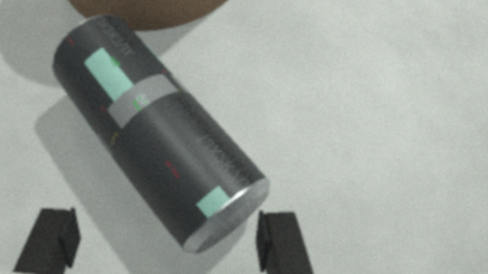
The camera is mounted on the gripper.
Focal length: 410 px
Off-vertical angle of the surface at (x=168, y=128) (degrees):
88°
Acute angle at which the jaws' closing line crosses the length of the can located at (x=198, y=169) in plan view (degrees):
52°
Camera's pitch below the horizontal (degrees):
66°
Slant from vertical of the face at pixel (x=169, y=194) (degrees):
50°
